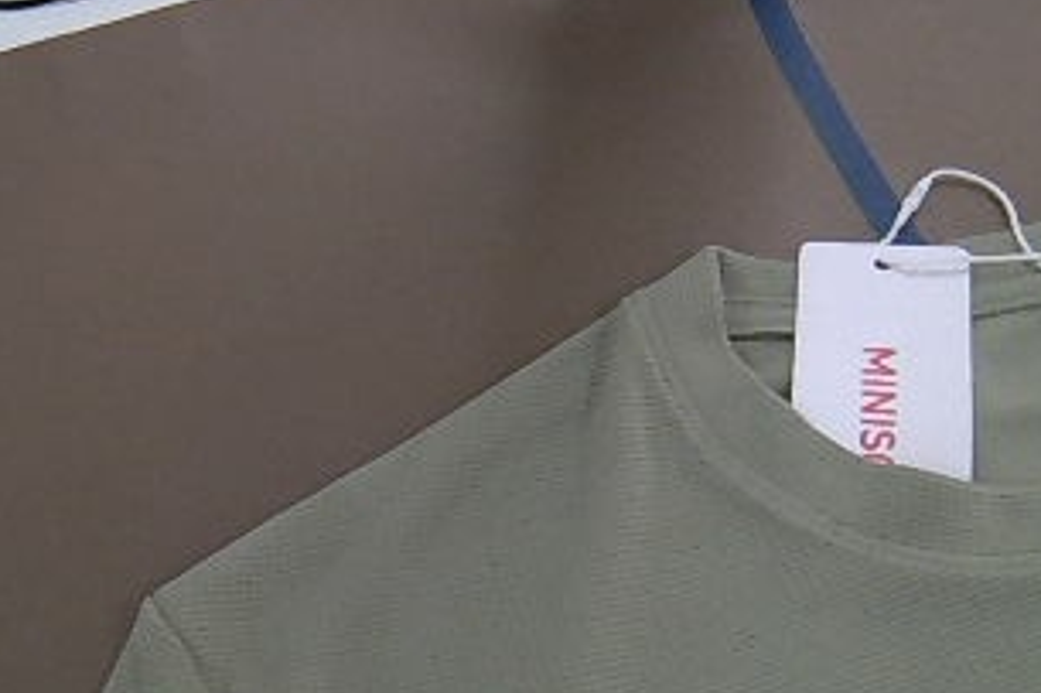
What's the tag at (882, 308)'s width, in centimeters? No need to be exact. 4cm.
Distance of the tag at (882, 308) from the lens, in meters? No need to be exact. 0.39m.
